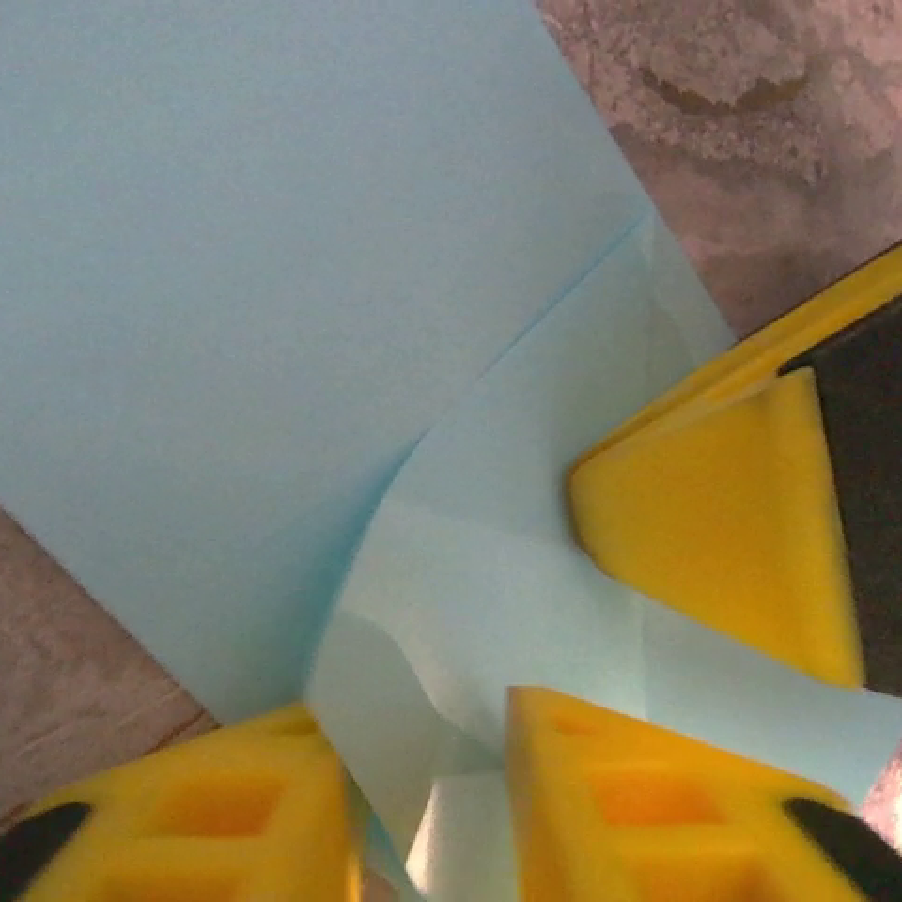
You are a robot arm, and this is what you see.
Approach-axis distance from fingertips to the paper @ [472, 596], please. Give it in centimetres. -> Moving straight along its axis, the tool tip reaches the level of the paper @ [472, 596] after 1.3 centimetres.
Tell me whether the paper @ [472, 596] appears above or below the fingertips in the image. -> In the image, the paper @ [472, 596] is above the fingertips.
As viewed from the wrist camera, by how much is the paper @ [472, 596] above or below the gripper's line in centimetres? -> In the wrist view, the vertical jog that puts the tool tip in line with the paper @ [472, 596] is 1.1 centimetres up.
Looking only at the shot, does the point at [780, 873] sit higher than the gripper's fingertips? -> No.
